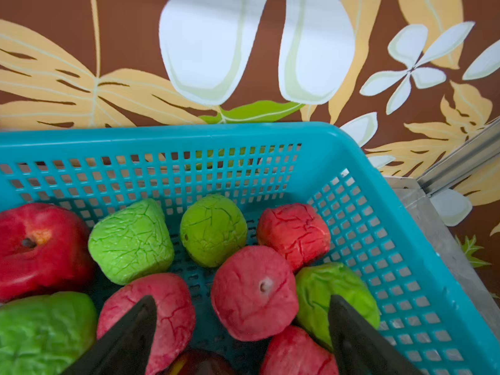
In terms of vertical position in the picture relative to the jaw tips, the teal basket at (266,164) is further up.
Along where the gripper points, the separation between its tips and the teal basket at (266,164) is 5.9 inches.
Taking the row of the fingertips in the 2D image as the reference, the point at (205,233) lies above it.
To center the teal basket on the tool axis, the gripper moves 1.0 inches right and 0.3 inches up.
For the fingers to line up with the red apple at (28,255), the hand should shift 5.6 inches left.
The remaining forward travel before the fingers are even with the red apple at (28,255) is 1.7 inches.
